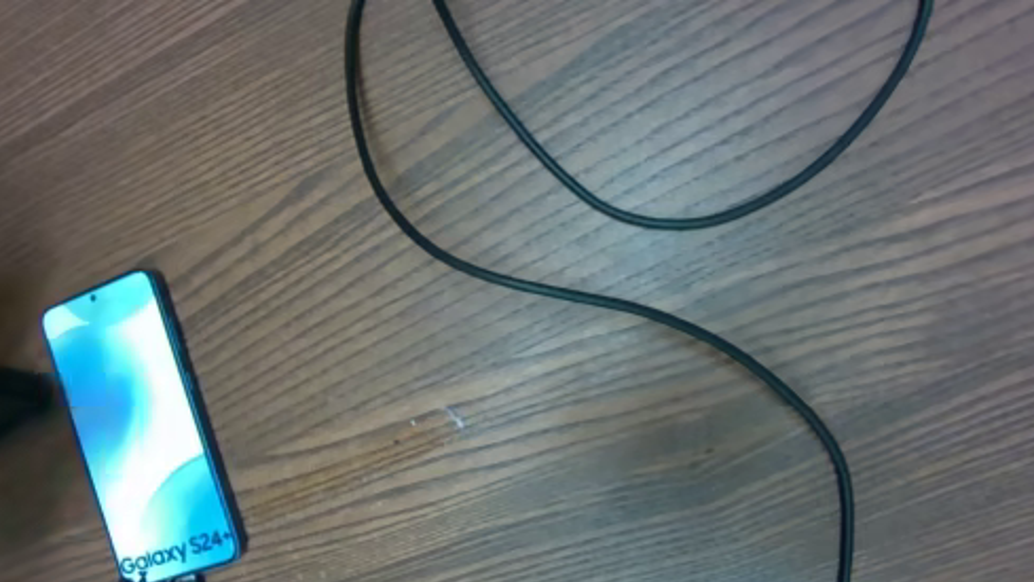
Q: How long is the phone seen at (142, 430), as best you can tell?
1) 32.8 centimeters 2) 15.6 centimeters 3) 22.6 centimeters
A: 2
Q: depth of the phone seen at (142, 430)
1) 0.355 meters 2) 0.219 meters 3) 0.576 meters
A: 1
